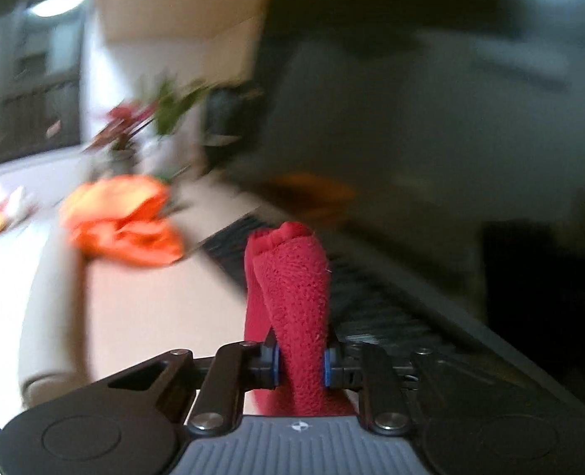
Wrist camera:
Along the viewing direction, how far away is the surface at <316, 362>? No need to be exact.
10 cm.
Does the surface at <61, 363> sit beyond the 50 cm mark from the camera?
No.
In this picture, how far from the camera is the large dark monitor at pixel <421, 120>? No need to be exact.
29 cm.
